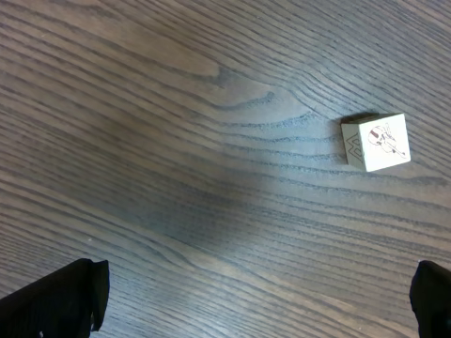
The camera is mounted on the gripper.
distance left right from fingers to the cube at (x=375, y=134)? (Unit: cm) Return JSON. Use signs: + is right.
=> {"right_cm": 7.9}
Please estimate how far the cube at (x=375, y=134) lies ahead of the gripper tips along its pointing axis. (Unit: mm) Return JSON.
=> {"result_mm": 107}
